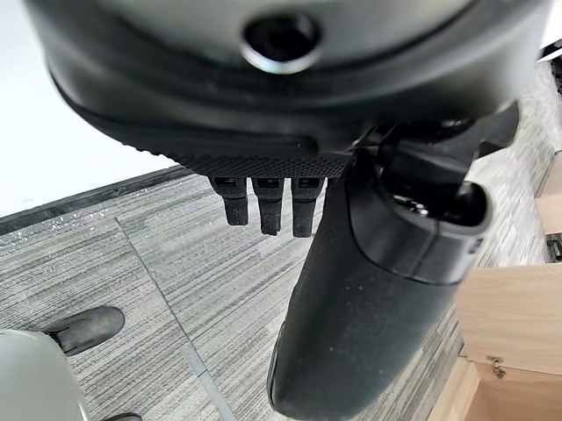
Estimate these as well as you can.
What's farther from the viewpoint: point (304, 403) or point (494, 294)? Point (494, 294)
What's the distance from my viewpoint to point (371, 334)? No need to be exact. Approx. 68 millimetres
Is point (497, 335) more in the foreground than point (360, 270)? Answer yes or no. No
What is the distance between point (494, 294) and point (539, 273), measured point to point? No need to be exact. Approx. 181 millimetres
